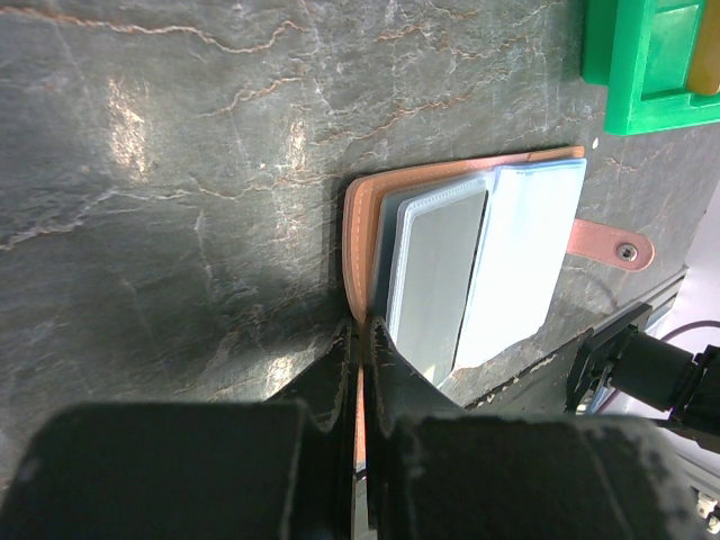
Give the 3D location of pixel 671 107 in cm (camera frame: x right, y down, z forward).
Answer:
(11.9, -6.4, 17.0)

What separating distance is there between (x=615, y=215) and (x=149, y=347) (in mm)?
320

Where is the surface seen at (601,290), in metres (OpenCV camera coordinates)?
(0.195, 0.016, 0.364)

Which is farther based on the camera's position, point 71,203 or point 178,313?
point 178,313

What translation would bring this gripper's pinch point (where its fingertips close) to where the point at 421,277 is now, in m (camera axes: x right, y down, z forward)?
(0.021, -0.018, 0.002)

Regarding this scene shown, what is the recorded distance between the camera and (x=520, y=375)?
0.30 m

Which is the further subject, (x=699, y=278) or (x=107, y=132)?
(x=699, y=278)

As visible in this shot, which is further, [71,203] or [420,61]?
[420,61]

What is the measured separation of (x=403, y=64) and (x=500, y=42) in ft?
0.16

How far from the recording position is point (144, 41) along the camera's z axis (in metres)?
0.08

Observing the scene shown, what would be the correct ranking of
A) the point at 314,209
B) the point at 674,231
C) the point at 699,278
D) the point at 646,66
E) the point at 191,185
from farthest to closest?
the point at 699,278 → the point at 674,231 → the point at 646,66 → the point at 314,209 → the point at 191,185

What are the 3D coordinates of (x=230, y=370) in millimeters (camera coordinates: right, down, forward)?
(-39, 28, 124)

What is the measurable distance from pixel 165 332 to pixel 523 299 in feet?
0.59

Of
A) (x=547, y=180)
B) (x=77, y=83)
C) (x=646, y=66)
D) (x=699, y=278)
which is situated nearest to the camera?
(x=77, y=83)

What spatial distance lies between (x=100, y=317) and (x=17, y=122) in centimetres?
4.1

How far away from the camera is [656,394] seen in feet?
1.30

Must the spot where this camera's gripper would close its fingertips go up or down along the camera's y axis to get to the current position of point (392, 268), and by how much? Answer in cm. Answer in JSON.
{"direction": "up", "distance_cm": 2.1}

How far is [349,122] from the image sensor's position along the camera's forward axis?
4.76 inches

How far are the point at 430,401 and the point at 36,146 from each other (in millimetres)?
83

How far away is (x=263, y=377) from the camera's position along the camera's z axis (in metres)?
0.13

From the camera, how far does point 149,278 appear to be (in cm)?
9.8

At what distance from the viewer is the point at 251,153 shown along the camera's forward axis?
104 mm

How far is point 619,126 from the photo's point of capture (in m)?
0.18

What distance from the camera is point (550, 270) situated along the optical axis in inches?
9.35

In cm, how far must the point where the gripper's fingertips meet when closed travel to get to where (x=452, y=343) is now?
5.8

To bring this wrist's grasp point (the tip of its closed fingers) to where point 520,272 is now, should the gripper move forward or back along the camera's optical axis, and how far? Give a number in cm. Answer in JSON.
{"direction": "forward", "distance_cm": 6.7}

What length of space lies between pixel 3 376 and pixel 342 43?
105 mm
